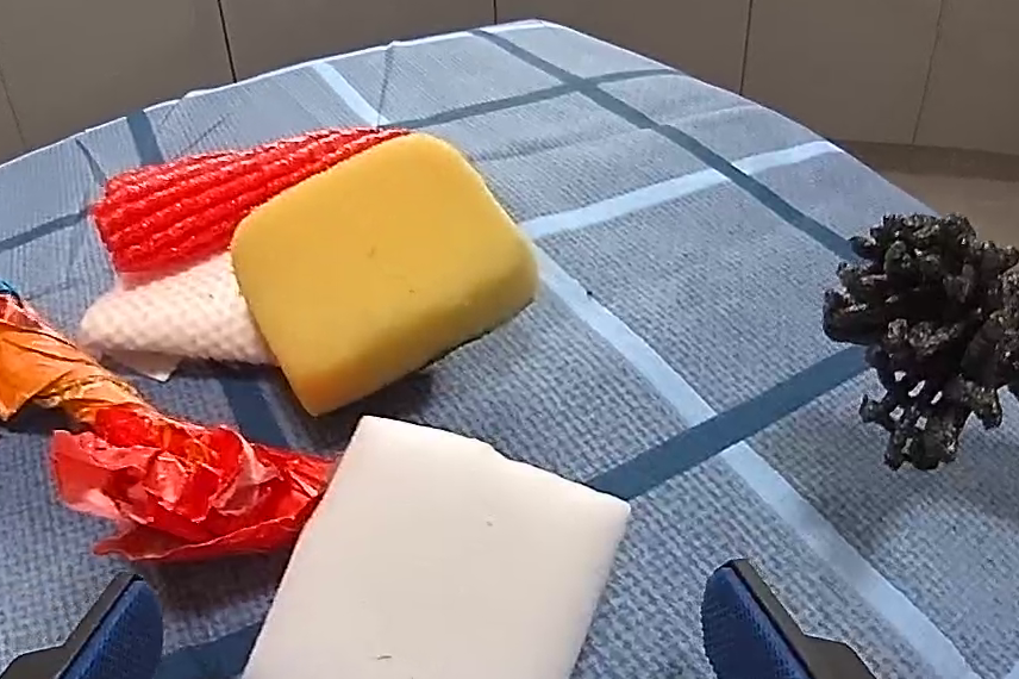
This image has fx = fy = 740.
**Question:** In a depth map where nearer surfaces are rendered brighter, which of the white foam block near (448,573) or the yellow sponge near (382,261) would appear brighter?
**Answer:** the white foam block

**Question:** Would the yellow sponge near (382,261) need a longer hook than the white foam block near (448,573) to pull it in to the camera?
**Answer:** yes

